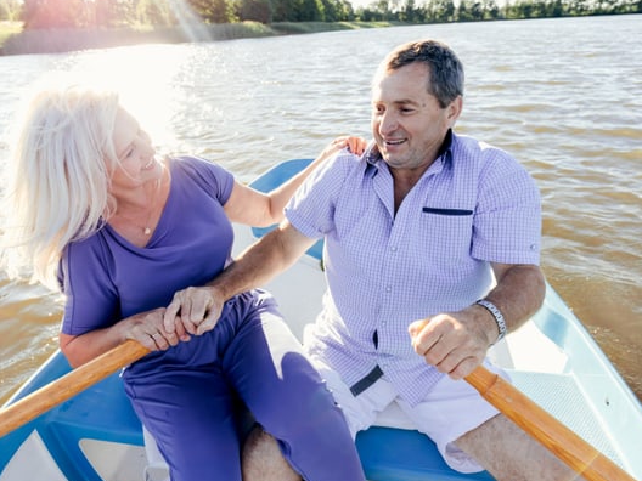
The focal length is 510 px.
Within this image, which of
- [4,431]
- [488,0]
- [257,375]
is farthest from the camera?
[488,0]

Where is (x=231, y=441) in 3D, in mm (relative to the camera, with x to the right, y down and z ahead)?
(-269, 598, 1499)

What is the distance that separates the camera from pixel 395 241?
1.68 meters

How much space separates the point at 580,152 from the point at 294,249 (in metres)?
5.52

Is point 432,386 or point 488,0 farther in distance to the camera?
point 488,0

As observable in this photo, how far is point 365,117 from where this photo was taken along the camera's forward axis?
345 inches

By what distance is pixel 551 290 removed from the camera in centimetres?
255

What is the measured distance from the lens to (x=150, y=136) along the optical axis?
64.2 inches

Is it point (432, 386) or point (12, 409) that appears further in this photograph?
point (432, 386)

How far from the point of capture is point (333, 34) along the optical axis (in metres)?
40.0

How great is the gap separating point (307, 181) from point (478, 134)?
6015 mm

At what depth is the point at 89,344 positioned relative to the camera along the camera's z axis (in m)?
1.53

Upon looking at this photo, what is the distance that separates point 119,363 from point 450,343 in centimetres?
92

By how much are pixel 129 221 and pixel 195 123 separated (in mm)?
8312

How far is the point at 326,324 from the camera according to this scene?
77.4 inches

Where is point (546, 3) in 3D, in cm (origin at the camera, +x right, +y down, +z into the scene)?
(2996, -3187, 6960)

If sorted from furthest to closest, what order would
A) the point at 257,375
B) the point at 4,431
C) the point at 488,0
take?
the point at 488,0 > the point at 257,375 > the point at 4,431

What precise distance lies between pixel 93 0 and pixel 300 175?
53.6 metres

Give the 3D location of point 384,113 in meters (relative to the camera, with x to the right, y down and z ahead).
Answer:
(0.21, -0.42, 1.69)

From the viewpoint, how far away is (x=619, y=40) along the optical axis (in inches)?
757

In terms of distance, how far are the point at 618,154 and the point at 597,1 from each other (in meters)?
73.0

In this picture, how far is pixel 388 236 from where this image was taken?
1.71 meters

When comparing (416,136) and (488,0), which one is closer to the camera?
(416,136)
